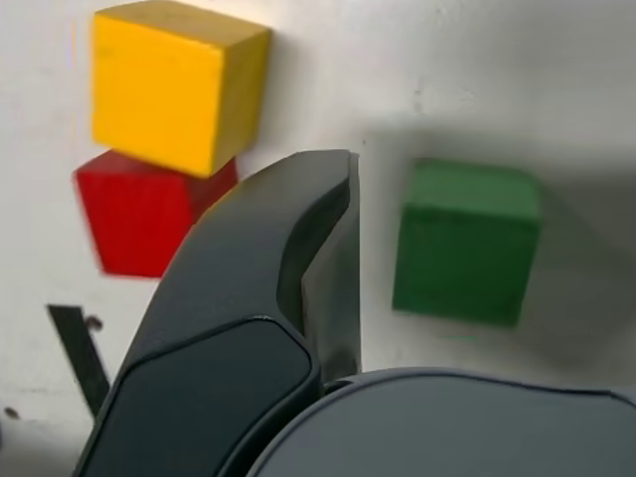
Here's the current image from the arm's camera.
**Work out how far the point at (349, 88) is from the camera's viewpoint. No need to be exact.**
18 cm

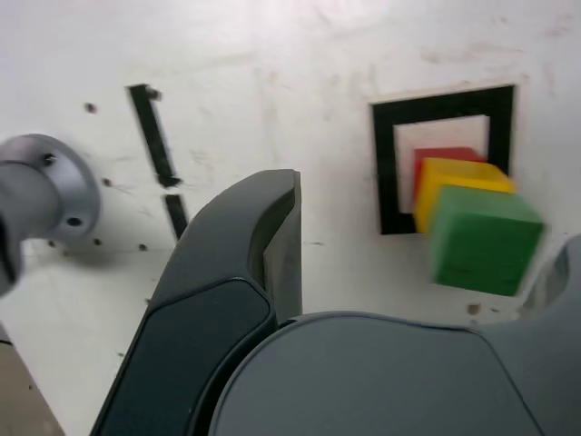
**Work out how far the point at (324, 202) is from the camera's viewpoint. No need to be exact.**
29 cm

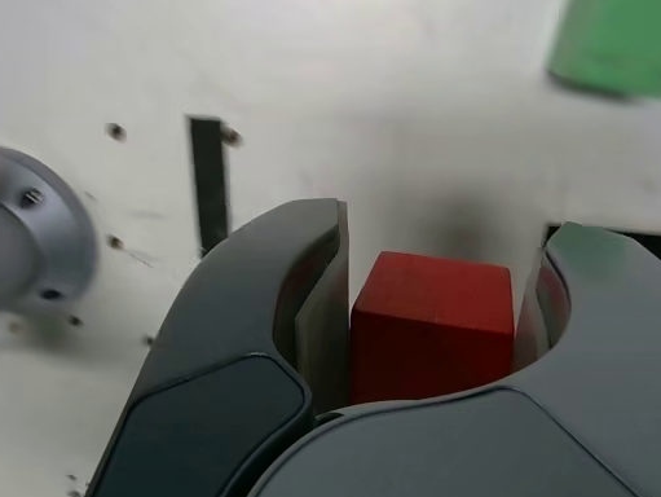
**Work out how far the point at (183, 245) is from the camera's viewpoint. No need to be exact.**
30 cm

